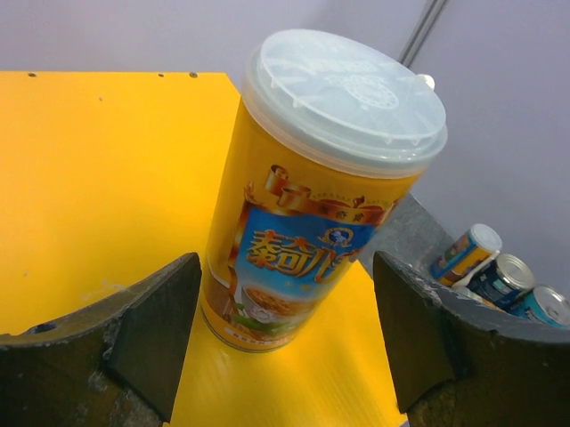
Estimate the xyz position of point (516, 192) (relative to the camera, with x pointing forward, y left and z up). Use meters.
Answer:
(0.772, -0.506, 0.046)

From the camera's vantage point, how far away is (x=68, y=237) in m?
0.197

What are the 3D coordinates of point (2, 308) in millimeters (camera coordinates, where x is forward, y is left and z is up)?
(163, 137, -45)

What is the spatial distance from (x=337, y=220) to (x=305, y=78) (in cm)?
4.1

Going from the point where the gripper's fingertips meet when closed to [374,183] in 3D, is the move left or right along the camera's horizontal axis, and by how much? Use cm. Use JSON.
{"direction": "right", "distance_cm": 2.6}

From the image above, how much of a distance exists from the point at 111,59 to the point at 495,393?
57.6 cm

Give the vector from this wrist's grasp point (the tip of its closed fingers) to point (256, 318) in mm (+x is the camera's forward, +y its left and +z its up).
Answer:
(6, 13, -28)

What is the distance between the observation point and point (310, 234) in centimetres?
11.1

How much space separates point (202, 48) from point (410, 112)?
0.536 meters

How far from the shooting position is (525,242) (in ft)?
2.578

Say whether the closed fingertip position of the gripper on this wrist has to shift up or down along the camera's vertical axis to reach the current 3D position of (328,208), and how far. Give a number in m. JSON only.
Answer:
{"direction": "up", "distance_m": 0.020}

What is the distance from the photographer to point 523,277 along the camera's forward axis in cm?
66.7

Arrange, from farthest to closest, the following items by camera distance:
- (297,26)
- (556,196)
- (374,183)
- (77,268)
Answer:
(556,196) > (297,26) > (77,268) > (374,183)

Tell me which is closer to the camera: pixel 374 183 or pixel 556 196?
pixel 374 183

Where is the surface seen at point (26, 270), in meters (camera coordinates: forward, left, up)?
(0.178, 0.137, -0.030)

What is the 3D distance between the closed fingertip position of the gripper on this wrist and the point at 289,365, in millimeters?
74

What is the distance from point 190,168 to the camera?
0.262 metres

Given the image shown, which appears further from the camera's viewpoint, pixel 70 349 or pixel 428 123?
pixel 428 123

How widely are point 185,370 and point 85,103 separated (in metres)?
0.225

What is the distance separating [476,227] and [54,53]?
754 mm

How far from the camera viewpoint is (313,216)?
0.343 feet

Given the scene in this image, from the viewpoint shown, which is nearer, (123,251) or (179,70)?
(123,251)

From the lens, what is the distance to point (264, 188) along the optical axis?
10.4 cm

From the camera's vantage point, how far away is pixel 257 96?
0.091 metres

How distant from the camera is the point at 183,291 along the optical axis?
0.126 m

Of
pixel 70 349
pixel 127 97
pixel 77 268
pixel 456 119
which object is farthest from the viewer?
pixel 456 119

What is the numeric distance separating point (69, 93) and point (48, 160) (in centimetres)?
7.9
